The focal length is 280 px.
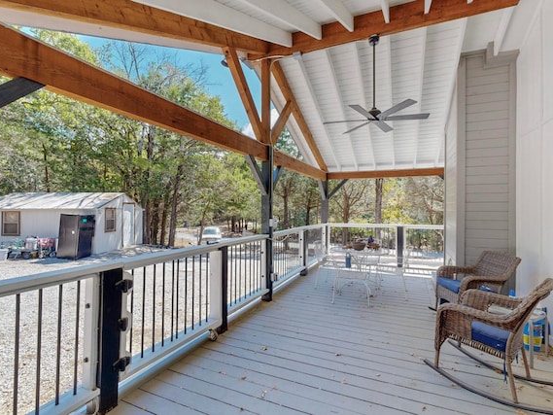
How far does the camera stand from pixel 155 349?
246 cm

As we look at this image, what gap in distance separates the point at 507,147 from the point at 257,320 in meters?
4.21

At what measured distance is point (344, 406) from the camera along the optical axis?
6.47 ft

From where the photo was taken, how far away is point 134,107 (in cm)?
249

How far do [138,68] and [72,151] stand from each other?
477 centimetres

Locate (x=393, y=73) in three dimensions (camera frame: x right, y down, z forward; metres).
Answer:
(2.15, -2.46, 4.99)

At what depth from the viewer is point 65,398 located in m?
1.80

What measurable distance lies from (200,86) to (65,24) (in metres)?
11.6

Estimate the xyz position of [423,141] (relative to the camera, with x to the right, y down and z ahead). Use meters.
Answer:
(3.73, -1.67, 6.86)

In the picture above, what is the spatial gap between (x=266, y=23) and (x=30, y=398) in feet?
16.2

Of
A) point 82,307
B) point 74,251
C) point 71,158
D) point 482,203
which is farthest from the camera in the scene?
point 71,158

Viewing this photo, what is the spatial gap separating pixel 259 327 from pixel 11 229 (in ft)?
43.5

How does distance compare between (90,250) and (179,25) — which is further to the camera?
(90,250)

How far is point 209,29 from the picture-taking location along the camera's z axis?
351cm

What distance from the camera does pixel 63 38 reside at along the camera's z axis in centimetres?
1151

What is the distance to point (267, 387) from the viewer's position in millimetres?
2226

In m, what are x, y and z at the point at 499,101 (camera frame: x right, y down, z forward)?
(3.18, -1.51, 3.82)

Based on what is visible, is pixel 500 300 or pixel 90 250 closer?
pixel 500 300

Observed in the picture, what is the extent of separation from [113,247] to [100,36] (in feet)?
38.1

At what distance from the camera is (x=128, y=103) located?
244 centimetres

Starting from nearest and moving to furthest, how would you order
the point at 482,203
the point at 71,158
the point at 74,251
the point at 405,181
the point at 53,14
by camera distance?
the point at 53,14, the point at 482,203, the point at 74,251, the point at 71,158, the point at 405,181

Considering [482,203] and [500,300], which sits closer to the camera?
[500,300]

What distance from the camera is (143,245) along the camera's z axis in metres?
13.8
